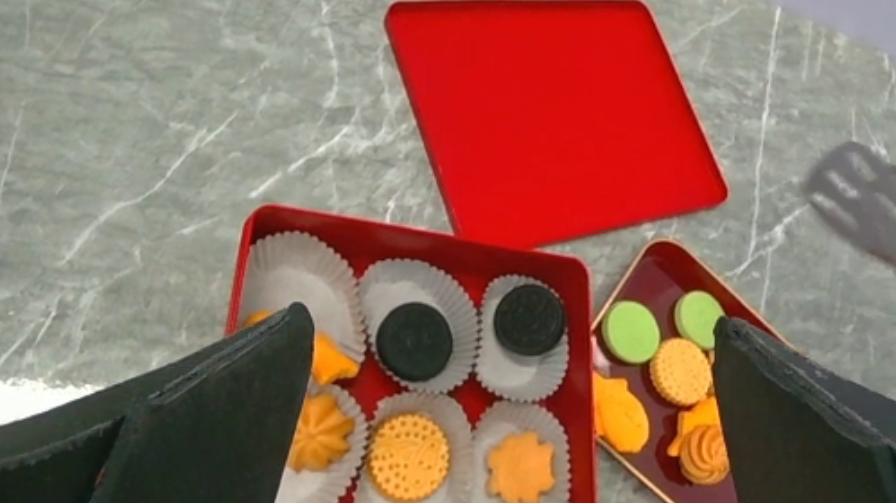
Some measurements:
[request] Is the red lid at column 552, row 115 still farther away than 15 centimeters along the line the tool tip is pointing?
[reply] Yes.
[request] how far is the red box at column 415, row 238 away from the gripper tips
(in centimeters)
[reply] Approx. 26.1 centimeters.
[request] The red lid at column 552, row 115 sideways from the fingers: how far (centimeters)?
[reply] Right by 1.2 centimeters.
